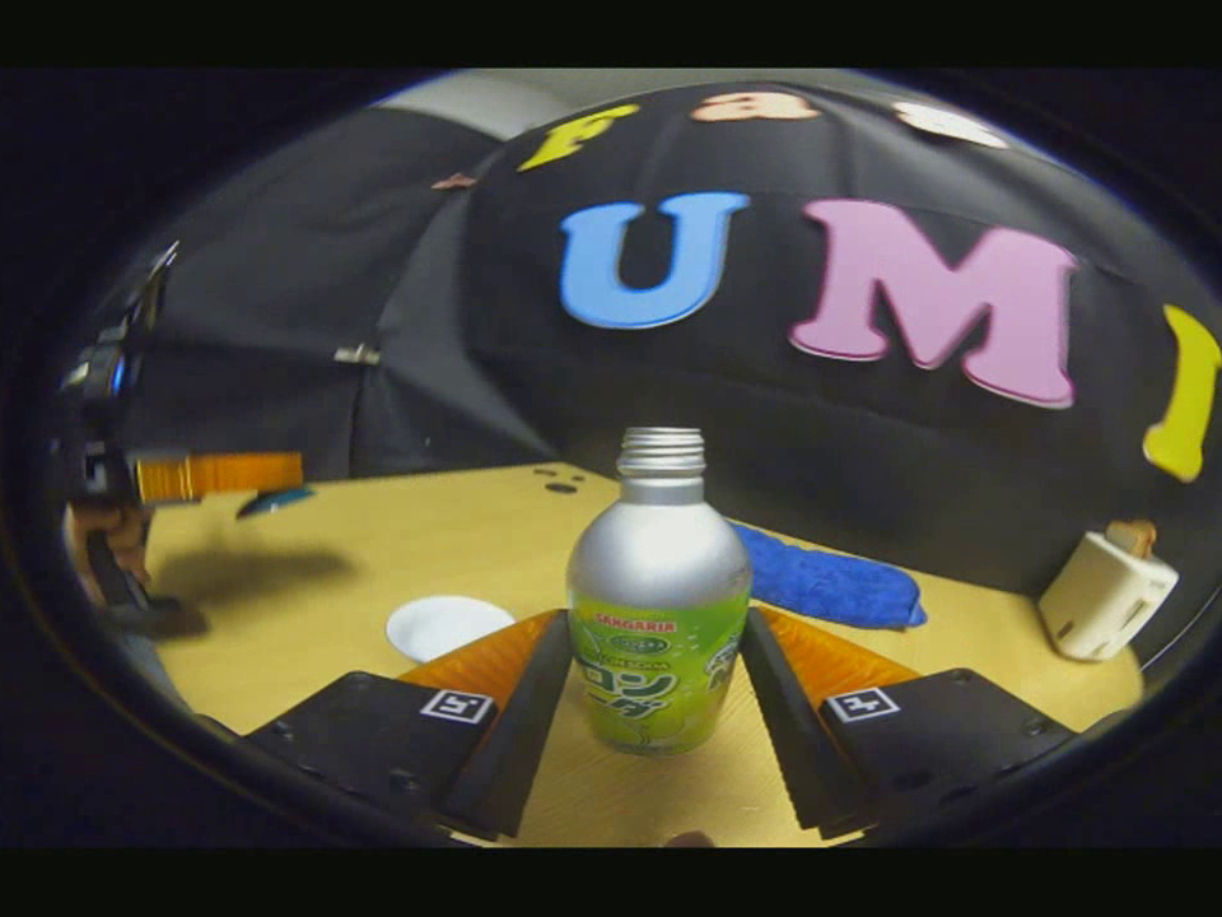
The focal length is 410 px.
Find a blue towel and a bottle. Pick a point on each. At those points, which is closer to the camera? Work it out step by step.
Blue towel: at (798, 571), depth ~ 43.2 cm
Bottle: at (657, 562), depth ~ 10.9 cm
Compare the depths: 10.9 < 43.2
Closer to the camera: bottle
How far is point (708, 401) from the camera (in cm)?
58.5
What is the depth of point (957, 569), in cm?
44.1
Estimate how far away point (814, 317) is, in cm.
47.2
